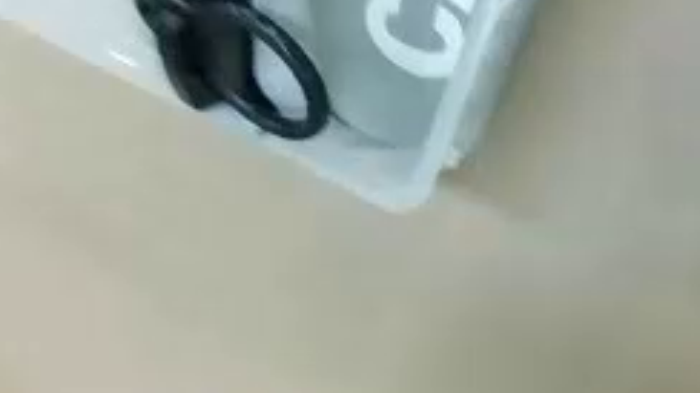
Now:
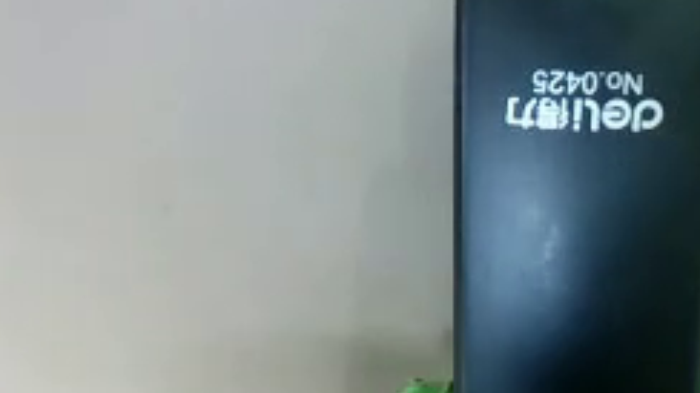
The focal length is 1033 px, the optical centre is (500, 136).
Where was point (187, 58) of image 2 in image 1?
out of view
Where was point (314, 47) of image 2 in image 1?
out of view
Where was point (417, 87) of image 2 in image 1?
out of view
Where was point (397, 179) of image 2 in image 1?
out of view
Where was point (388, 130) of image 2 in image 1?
out of view
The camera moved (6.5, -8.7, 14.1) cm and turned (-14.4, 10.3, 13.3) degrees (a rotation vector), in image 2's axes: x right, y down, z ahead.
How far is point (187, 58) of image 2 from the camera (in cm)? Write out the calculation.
Same point in image 1: out of view, so can't triangulate
Depth ≈ 16.0 cm
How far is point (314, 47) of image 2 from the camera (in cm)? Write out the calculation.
Same point in image 1: out of view, so can't triangulate
Depth ≈ 15.9 cm
